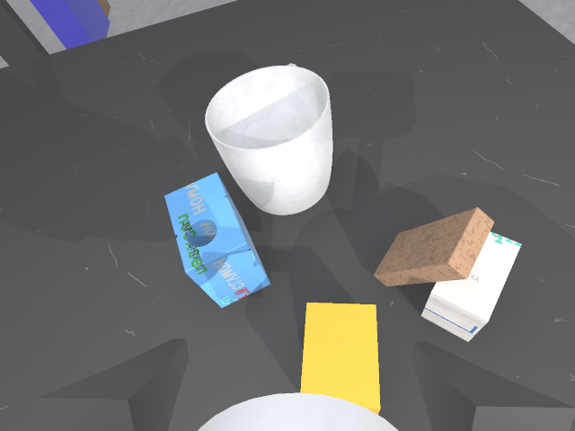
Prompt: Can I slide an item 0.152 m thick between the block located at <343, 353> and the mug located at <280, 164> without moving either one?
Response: no

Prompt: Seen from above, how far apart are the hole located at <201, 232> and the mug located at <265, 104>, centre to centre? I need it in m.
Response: approx. 0.102 m

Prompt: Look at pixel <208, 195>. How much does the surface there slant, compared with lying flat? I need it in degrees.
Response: approx. 0°

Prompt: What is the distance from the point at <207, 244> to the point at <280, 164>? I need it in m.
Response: approx. 0.073 m

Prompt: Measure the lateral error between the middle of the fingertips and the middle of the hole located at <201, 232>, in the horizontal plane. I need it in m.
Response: approx. 0.109 m

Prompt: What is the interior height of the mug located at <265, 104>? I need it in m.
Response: approx. 0.084 m

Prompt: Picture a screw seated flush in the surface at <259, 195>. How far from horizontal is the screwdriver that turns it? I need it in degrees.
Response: approx. 6°

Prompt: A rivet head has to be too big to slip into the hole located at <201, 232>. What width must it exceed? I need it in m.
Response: approx. 0.021 m

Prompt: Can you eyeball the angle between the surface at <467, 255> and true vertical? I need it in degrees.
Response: approx. 57°

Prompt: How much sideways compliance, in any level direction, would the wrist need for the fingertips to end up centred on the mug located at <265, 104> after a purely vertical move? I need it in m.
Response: approx. 0.178 m

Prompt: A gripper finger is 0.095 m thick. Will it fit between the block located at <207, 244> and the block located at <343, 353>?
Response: no

